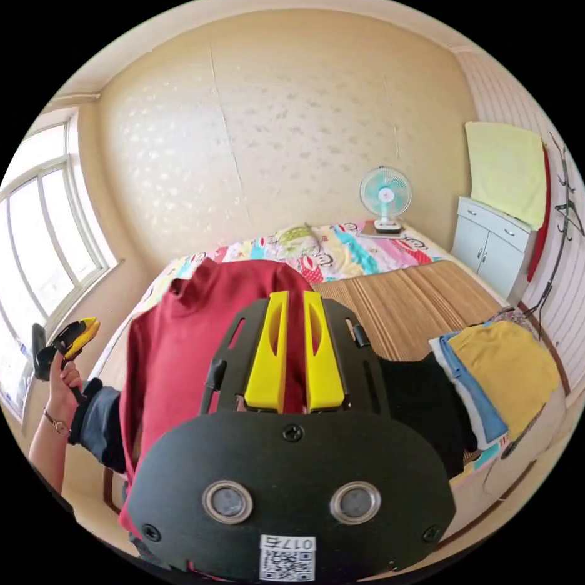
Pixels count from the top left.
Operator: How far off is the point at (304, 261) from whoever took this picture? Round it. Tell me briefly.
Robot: I'd say 108 cm.
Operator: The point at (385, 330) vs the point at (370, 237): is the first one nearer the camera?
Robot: yes
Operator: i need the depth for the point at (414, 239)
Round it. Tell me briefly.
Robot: Roughly 106 cm.
